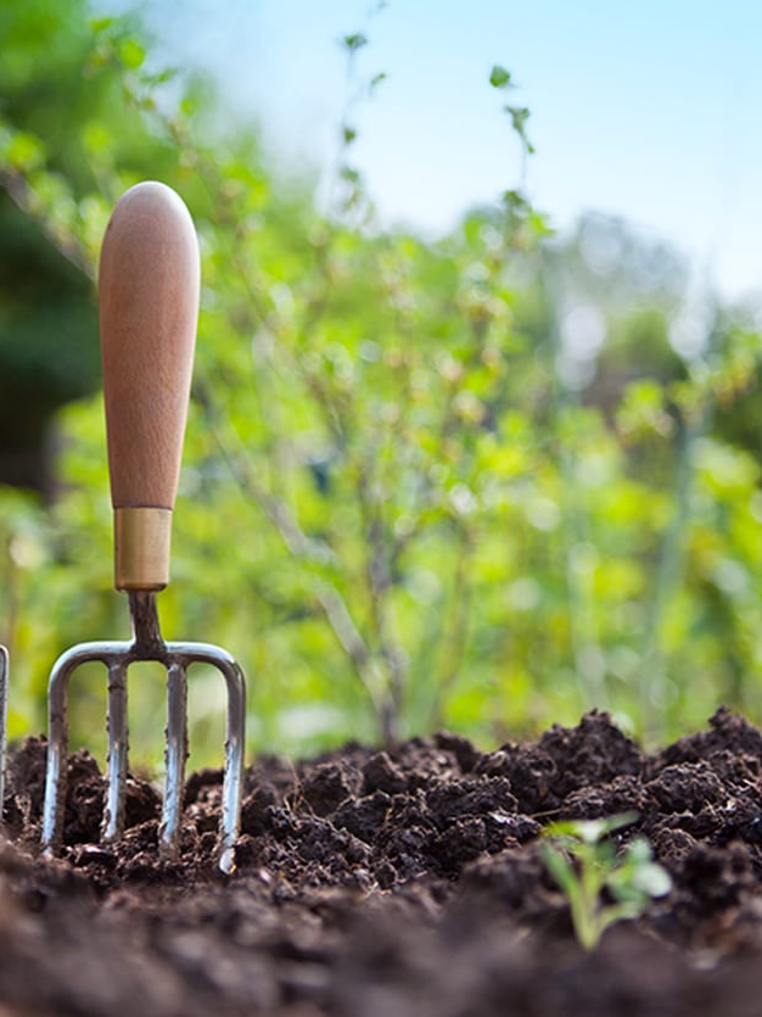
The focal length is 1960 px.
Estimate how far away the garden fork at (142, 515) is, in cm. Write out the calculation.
Opposite edges: (143, 181), (116, 841)
Physical size ≈ 22.7 cm
Size in pixels = √((143 − 116)² + (841 − 181)²) = 661 px
Depth = focal length × physical size / size in pixels = 1960 × 22.7 / 661 = 67.3 cm
